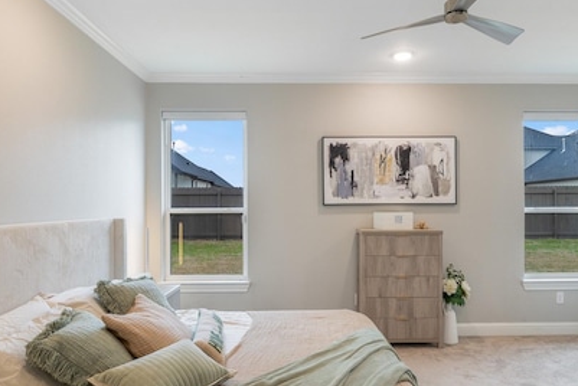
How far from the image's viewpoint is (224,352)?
7.16ft

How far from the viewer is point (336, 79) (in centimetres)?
421

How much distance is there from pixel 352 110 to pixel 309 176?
82 centimetres

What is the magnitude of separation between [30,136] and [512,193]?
4169mm

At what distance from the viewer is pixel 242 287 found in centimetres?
419

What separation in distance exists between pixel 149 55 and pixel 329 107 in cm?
175

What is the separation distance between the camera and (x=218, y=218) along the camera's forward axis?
14.2 feet

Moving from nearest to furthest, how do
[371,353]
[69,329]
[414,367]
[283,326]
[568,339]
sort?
[69,329], [371,353], [283,326], [414,367], [568,339]

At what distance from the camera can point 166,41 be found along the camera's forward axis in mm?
3342

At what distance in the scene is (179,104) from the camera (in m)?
4.27

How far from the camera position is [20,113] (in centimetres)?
226

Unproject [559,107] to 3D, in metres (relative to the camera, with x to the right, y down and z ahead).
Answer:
(2.83, -0.89, 4.20)

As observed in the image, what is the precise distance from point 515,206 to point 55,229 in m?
4.07

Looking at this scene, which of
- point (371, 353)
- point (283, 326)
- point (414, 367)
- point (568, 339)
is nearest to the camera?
point (371, 353)

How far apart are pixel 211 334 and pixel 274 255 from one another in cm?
197

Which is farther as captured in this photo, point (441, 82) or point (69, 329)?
point (441, 82)

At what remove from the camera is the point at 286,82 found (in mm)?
4232

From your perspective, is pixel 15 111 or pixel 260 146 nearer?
pixel 15 111

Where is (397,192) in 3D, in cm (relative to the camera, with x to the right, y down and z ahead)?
(111, 0, 418)

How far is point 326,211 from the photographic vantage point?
4202mm

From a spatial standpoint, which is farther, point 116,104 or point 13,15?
point 116,104

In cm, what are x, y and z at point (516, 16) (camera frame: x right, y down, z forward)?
(157, -121, 280)

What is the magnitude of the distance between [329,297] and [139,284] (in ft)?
7.29
